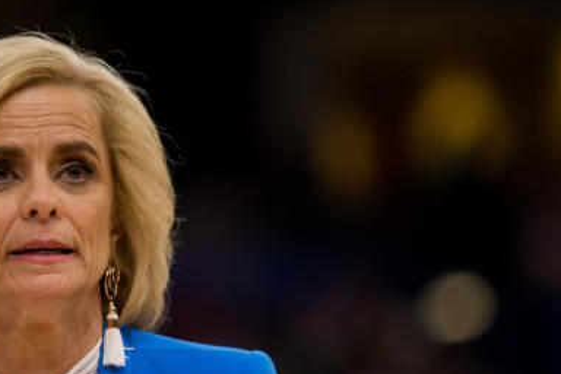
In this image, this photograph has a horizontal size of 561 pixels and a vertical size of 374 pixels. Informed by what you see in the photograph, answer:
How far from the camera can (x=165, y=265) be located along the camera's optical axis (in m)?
3.62

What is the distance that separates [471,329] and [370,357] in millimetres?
1897

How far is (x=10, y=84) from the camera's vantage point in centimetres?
335

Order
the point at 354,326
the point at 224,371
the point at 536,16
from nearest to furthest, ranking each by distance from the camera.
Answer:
1. the point at 224,371
2. the point at 354,326
3. the point at 536,16

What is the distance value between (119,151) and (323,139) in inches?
786

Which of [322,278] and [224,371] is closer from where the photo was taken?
[224,371]

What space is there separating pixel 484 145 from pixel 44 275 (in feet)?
64.9

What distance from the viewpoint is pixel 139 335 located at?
3.56 m

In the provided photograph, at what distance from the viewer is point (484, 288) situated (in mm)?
19378

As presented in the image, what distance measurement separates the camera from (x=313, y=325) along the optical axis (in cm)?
1742

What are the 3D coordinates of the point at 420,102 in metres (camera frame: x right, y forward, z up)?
(1.02, 25.04, 0.61)

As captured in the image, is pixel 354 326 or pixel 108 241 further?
pixel 354 326

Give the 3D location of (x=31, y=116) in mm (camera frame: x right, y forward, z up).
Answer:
(-244, 3369, 70)

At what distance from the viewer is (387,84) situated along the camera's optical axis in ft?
81.8

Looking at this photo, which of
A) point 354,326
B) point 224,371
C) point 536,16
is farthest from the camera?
point 536,16

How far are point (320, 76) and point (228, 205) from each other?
368 cm

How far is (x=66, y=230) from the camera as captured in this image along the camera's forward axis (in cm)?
335

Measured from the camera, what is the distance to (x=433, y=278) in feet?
63.7

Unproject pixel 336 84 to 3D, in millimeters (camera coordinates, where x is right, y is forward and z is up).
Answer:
(395, 24187, 724)

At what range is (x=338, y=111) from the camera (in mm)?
24402

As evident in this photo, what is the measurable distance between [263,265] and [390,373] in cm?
92

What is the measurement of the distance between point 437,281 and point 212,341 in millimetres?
3710

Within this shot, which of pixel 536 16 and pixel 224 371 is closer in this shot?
pixel 224 371
